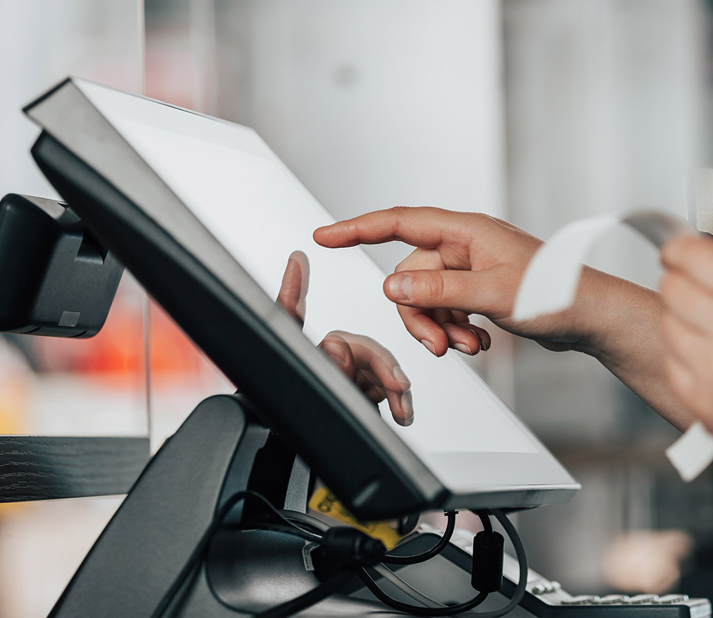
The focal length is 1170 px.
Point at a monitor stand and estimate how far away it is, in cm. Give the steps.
Position in the image: (183, 523)
Endpoints: (49, 614), (306, 469)
Size in pixels = sqrt((306 - 49)^2 + (614 - 469)^2) = 295 px
True size: about 14.2 cm
Distance from the camera = focal length * true size / size in pixels = 1170 * 14.2 / 295 = 56.3 cm
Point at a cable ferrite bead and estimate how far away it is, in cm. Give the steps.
Position in the image: (487, 561)
Endpoints: (485, 591), (489, 532)
Size in pixels = sqrt((489 - 485)^2 + (591 - 532)^2) = 59 px
True size: about 3.2 cm
Distance from the camera = focal length * true size / size in pixels = 1170 * 3.2 / 59 = 63.5 cm
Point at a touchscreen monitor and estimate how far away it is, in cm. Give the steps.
Position in the image: (231, 288)
Endpoints: (51, 91), (517, 506)
Size in pixels = sqrt((517 - 51)^2 + (506 - 91)^2) = 624 px
True size: about 28.7 cm
Distance from the camera = focal length * true size / size in pixels = 1170 * 28.7 / 624 = 53.8 cm
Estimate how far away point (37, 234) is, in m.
0.63
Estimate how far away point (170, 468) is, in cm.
56.6
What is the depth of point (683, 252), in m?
0.47
